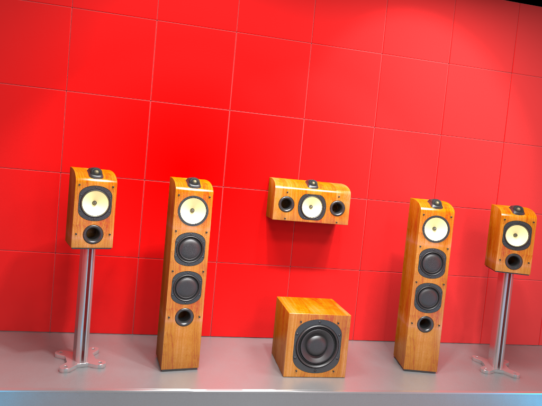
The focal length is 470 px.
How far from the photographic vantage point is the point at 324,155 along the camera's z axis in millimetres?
3175

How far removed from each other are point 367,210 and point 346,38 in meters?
1.18

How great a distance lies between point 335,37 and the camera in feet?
10.3

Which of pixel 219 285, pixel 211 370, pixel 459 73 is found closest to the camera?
pixel 211 370

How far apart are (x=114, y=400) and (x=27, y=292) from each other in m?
1.06

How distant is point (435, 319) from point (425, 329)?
0.27ft

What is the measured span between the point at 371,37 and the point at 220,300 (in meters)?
2.04

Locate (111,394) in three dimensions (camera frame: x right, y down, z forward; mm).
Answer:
(-762, 917, 2249)

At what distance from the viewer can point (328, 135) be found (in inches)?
125

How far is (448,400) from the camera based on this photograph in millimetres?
2582

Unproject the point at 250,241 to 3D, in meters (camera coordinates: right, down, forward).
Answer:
(-0.14, 0.26, 3.12)

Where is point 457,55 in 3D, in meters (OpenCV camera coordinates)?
(1.31, -1.04, 3.30)

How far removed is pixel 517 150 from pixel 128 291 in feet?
9.56

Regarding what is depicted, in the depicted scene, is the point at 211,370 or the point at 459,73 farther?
the point at 459,73

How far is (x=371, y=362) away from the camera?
292 centimetres

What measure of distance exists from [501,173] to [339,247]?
52.6 inches

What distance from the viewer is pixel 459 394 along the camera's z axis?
2.59 meters

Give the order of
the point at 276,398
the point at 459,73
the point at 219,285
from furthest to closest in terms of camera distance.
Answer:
the point at 459,73 > the point at 219,285 > the point at 276,398

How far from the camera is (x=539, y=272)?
354cm

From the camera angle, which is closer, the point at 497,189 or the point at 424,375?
the point at 424,375

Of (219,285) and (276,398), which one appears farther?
(219,285)

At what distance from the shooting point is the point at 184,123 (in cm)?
299

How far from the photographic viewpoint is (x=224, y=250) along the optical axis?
10.2ft
